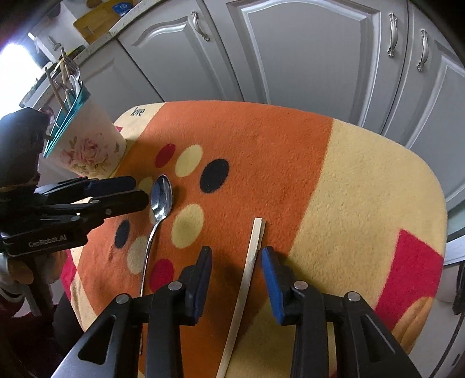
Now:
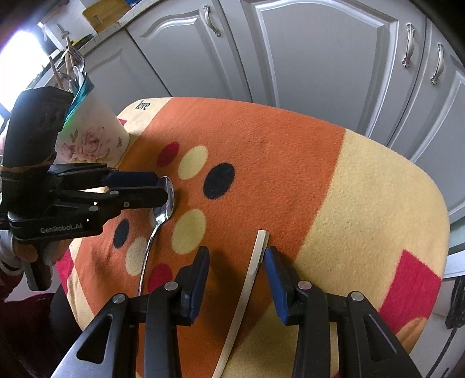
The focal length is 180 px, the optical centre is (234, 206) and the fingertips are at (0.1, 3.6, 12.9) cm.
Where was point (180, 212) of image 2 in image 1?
[179, 207]
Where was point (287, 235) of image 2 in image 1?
[283, 220]
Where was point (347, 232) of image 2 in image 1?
[342, 214]
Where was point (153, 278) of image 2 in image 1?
[155, 275]
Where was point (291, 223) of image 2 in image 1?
[286, 209]
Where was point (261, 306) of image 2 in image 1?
[259, 297]
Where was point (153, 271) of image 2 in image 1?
[154, 267]
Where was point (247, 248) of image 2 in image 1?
[245, 236]
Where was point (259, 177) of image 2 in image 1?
[253, 168]
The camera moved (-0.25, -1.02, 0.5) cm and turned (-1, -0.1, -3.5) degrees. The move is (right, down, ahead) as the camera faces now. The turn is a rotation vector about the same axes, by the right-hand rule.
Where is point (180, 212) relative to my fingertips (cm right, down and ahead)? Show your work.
In image 1: (179, 207)
Lens distortion: small
Corrected for the turn = (179, 207) rotated by (1, 0.1, 3.5) degrees = (179, 201)
Parallax in y = 201 - 212 = -11 px
Pixels from centre = 201 - 206 = -5 px
Depth = (focal length * move down - pixels from centre * move ahead) / parallax = (180 * (-1.02) - (-5) * 0.5) / (-11) = (-183.6 - (-2.5)) / (-11) = -181.1 / (-11) = 16.5 cm
Right of the camera ≈ -5.1 cm
Down from the camera ≈ 0.5 cm
From the fingertips = (right, down, depth) - fingertips = (-5.1, 0.5, 16.5) - (0.1, 3.6, 12.9) = (-5.2, -3.1, 3.6) cm
Between the fingers? no
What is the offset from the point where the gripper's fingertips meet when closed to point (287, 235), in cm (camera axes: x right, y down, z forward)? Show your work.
In image 1: (283, 220)
Lens distortion: small
Corrected for the turn = (283, 220) rotated by (1, 0.1, 3.5) degrees = (282, 220)
Parallax in y = 220 - 235 = -15 px
Pixels from centre = 220 - 206 = 14 px
Depth = (focal length * move down - pixels from centre * move ahead) / parallax = (180 * (-1.02) - 14 * 0.5) / (-15) = (-183.6 - 7) / (-15) = -190.6 / (-15) = 12.7 cm
Right of the camera ≈ 3.9 cm
Down from the camera ≈ 2.1 cm
From the fingertips = (right, down, depth) - fingertips = (3.9, 2.1, 12.7) - (0.1, 3.6, 12.9) = (3.8, -1.5, -0.2) cm
Between the fingers? maybe
